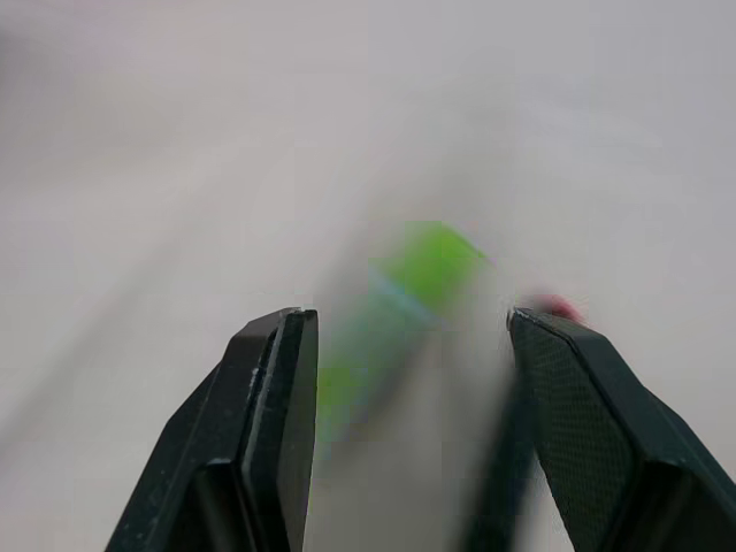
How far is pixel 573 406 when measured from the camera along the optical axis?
2.84 inches

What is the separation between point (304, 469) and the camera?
2.89 inches

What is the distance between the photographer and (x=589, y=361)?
0.071 meters

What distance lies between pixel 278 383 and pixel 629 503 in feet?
0.167

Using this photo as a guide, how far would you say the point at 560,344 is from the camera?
78mm

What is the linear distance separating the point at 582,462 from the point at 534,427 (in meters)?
0.020

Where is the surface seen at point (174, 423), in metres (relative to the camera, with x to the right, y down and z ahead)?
(-0.026, 0.021, 0.063)

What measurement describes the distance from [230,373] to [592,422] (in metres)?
0.054

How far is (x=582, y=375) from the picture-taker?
70 mm

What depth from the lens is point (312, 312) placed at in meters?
0.091

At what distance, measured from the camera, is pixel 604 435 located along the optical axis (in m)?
0.064

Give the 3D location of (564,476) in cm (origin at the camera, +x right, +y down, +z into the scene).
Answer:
(3.4, 3.3, 7.5)

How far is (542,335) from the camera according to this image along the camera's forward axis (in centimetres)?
8.6
